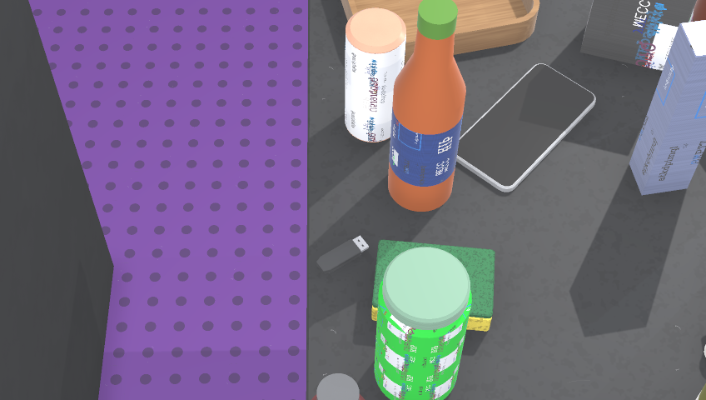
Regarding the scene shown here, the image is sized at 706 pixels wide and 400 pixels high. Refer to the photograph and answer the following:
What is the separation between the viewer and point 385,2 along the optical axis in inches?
46.08

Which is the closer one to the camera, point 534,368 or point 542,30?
point 534,368

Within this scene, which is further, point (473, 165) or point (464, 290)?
point (473, 165)

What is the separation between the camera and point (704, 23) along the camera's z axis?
35.48 inches

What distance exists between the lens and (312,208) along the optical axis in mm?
1028

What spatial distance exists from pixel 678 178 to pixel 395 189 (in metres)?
0.259

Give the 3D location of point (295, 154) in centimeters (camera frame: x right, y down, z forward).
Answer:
(-10.4, -8.3, 205.4)

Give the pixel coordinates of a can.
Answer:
(372, 72)

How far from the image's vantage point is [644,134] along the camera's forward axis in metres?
1.010

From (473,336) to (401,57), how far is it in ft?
0.819

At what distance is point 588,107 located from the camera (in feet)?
3.570

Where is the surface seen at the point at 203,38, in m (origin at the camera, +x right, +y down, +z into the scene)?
(-0.294, -0.317, 2.211)

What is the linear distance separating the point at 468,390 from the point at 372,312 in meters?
0.103

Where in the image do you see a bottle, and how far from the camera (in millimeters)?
(427, 113), 912 millimeters

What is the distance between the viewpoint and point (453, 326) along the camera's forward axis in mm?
814

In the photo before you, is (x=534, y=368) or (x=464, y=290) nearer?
(x=464, y=290)

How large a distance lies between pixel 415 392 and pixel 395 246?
141 mm

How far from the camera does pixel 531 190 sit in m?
1.042

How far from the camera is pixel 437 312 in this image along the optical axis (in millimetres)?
799
